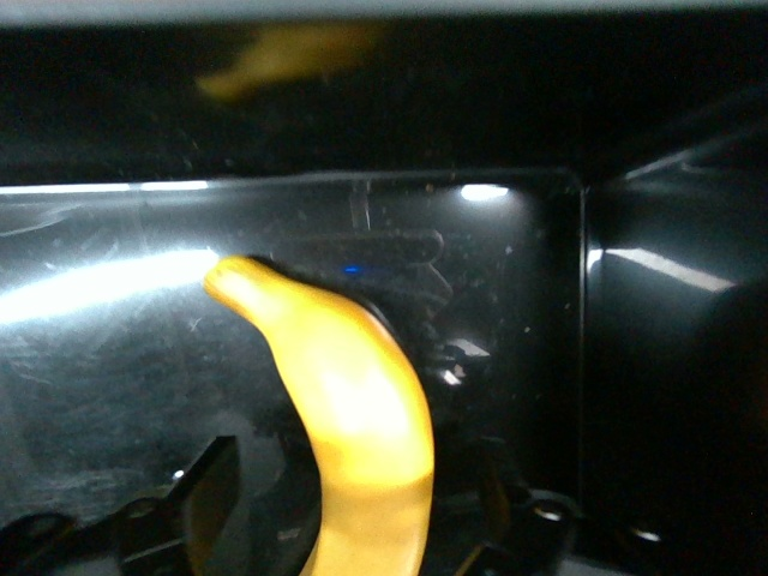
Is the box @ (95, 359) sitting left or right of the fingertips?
The box @ (95, 359)? left.
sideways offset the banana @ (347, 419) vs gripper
Estimate: 0.1 cm left.
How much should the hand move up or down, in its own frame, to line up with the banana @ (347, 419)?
Around 2.9 cm up, I think.
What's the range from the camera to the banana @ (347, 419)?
The camera is 13.3 cm from the banana @ (347, 419).
